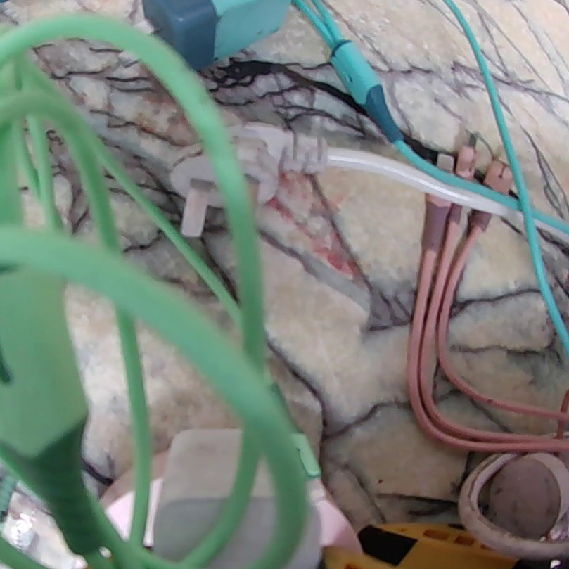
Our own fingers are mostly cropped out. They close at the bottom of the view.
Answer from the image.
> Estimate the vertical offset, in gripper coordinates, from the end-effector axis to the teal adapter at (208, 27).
up 11.2 cm
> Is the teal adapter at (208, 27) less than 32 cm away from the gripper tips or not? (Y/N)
Y
